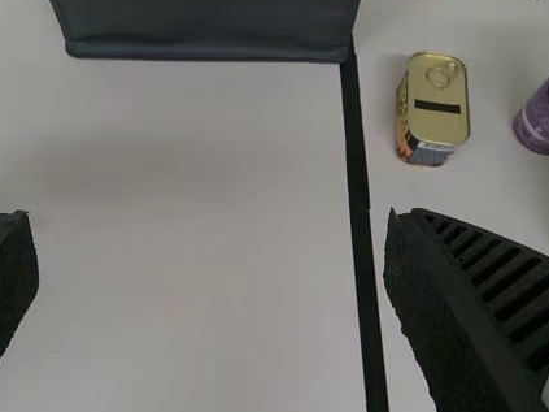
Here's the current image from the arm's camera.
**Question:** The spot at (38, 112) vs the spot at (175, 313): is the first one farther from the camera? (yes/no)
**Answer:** Yes.

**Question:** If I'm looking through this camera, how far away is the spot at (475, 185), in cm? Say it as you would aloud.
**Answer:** Forty-nine centimetres.

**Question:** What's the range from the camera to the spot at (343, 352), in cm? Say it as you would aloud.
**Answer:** Forty-two centimetres.

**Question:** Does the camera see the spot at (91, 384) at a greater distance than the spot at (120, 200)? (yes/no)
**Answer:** No.

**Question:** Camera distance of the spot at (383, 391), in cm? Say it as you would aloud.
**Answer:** Forty-one centimetres.

